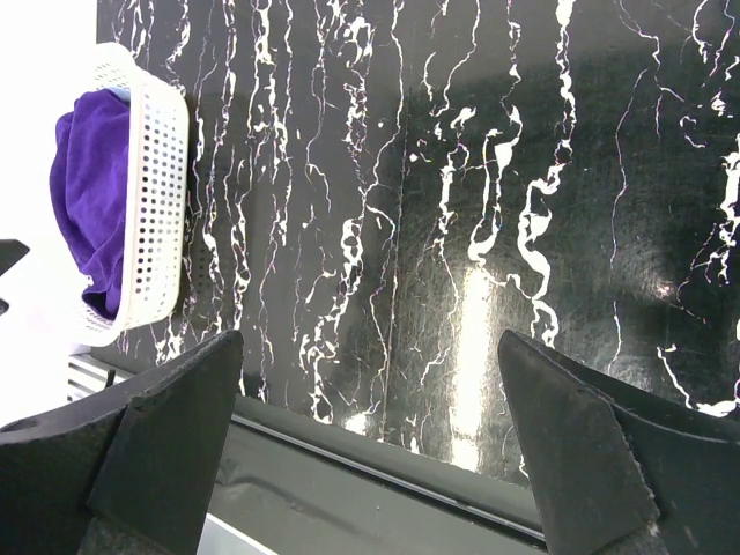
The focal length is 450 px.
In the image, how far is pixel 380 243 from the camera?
0.41 m

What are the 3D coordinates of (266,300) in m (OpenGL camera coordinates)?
(-0.119, -0.019, -0.497)

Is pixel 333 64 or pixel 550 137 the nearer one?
pixel 550 137

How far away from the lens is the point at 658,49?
29.0 cm

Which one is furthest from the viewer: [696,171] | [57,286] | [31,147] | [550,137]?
[31,147]

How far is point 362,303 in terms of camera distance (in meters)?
0.42

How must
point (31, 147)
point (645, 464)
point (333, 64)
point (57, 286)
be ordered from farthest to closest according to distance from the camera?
1. point (31, 147)
2. point (57, 286)
3. point (333, 64)
4. point (645, 464)

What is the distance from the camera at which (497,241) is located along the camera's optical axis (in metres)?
0.35

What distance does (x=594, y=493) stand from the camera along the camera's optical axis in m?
0.09

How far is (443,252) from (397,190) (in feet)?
0.24

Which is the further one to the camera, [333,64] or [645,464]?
[333,64]

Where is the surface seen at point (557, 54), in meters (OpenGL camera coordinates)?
(0.133, 0.165, -0.325)

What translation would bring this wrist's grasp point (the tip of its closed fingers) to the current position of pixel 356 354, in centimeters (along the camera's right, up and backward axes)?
(-1.5, -4.9, -28.1)

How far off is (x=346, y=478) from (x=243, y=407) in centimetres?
15.9

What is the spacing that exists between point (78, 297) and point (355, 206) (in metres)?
0.47

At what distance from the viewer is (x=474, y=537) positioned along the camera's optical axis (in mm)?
360

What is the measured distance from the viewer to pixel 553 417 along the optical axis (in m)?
0.11

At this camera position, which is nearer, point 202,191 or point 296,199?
point 296,199

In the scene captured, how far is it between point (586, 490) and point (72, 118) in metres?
0.71

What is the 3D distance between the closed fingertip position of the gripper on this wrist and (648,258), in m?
0.23

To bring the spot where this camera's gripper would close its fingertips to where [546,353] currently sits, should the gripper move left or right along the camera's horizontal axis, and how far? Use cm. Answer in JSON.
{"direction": "right", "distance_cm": 4.7}

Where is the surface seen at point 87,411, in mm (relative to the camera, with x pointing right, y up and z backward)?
(-53, -24, -83)

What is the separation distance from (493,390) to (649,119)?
0.22m

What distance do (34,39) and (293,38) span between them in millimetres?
499

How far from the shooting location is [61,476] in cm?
6.4

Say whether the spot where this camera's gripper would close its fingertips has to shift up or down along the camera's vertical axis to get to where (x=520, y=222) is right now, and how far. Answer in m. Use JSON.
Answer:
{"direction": "up", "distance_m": 0.065}

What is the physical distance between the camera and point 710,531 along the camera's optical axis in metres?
0.06
